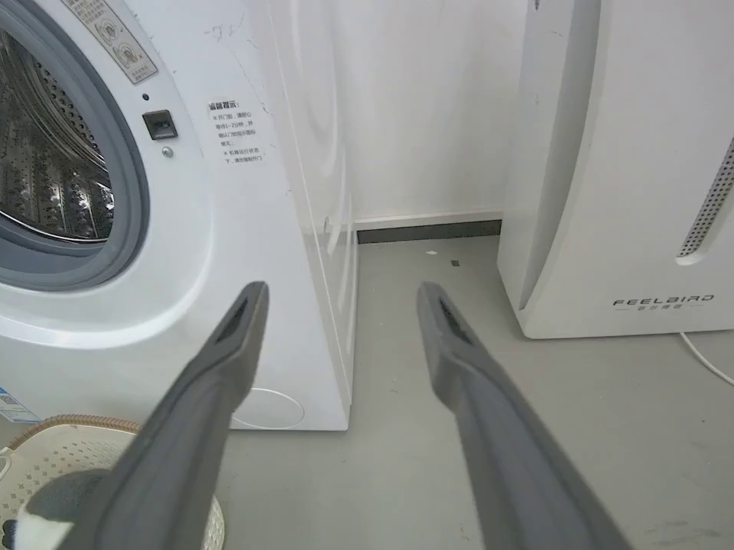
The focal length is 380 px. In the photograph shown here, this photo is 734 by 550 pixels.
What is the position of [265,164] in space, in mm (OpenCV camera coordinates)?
(-80, -87, 288)

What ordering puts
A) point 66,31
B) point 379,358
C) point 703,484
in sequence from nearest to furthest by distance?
point 66,31 < point 703,484 < point 379,358

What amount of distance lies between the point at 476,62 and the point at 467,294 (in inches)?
17.30

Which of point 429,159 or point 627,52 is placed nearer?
point 627,52

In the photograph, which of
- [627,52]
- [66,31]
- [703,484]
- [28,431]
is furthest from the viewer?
[703,484]

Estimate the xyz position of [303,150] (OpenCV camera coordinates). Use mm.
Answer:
(-62, -122, 360)

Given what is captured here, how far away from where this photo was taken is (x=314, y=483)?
525 millimetres

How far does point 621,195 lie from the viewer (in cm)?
46.9

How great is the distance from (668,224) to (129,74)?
1.993ft

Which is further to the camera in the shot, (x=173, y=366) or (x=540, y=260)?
(x=540, y=260)

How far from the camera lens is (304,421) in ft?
1.77

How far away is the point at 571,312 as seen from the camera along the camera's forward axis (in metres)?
0.62

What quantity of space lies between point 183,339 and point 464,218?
2.219 feet

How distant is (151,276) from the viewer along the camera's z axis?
1.286 feet

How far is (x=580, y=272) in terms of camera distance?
1.822 ft

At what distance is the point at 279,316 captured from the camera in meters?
0.40

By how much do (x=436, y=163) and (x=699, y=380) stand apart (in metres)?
0.58

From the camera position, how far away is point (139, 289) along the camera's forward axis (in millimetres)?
404

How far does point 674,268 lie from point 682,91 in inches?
10.18

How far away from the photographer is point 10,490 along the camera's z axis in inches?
16.80

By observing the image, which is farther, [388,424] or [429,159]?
[429,159]

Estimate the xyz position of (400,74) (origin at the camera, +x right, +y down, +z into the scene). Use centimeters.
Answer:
(6.2, -38.2, 71.4)

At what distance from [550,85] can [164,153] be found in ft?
1.45
